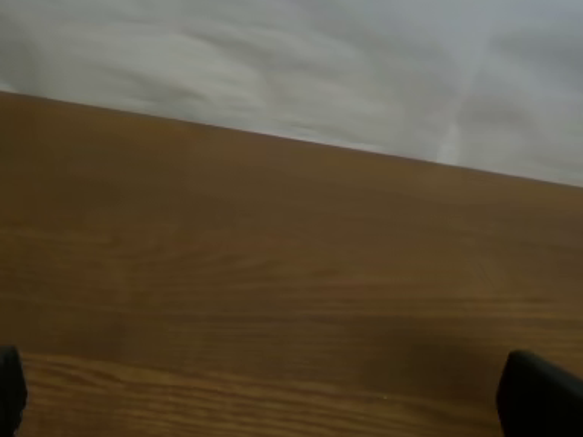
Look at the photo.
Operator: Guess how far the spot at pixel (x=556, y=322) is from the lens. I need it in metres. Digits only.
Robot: 0.429
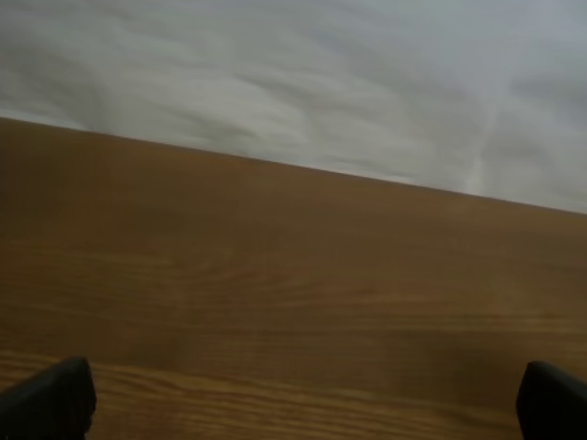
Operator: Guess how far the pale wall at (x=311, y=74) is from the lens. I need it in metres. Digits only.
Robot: 0.579
